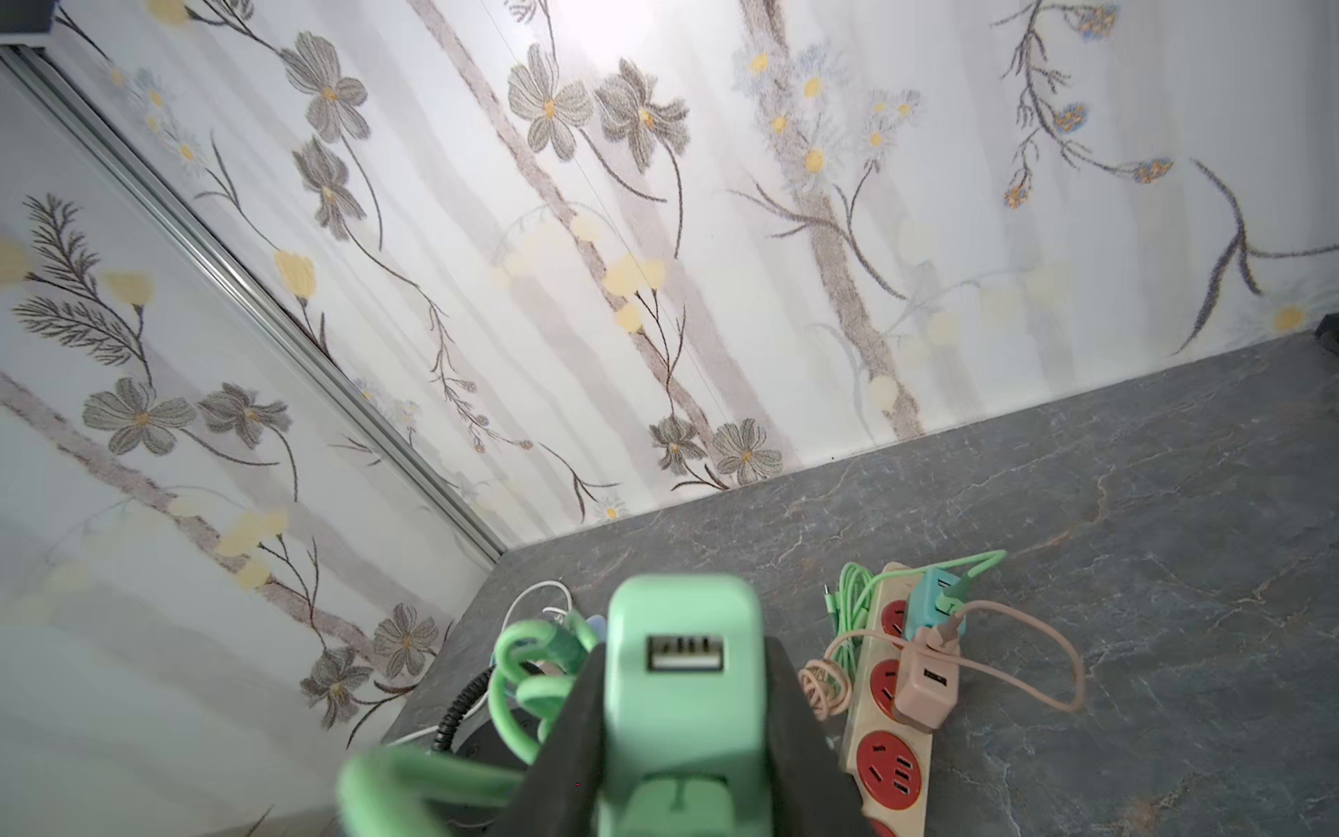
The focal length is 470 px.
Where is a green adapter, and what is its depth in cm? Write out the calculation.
Pixel: (685, 669)
Opposite edges: (604, 705), (766, 705)
Apparent size = 766 − 604 = 162 px
True size ≈ 2.5 cm
Distance from the camera = focal length × true size / apparent size = 470 × 2.5 / 162 = 7.3 cm
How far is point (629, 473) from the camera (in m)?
0.770
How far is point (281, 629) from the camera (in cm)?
68.3
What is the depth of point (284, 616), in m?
0.691
